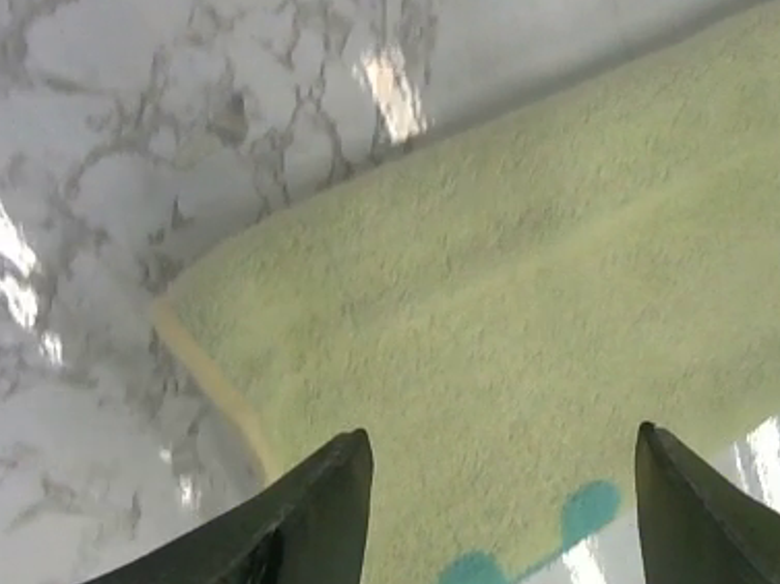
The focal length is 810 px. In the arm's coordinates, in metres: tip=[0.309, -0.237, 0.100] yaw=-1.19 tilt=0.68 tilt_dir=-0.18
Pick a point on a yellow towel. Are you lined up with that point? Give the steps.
Yellow towel: pixel (696, 237)
Going straight down, the gripper lands at: (391, 335)
Offset right in the picture ≈ 0.095 m
Offset up in the picture ≈ 0.018 m
Picture right, in the arm's axes = (cos(yaw), sin(yaw)) = (cos(-1.19), sin(-1.19)) = (0.372, -0.928)
Picture up, in the arm's axes = (-sin(yaw), cos(yaw)) = (0.928, 0.372)
Move = offset right * picture right + offset up * picture up = 0.095 * (0.372, -0.928) + 0.018 * (0.928, 0.372) = (0.052, -0.081) m
Goal = tip + move = (0.309, -0.237) + (0.052, -0.081) = (0.361, -0.318) m
Distance to move = sqrt(0.052^2 + (-0.081)^2) = 0.096 m
Lined up (within 0.02 m)? 0.096 >= 0.02, so no
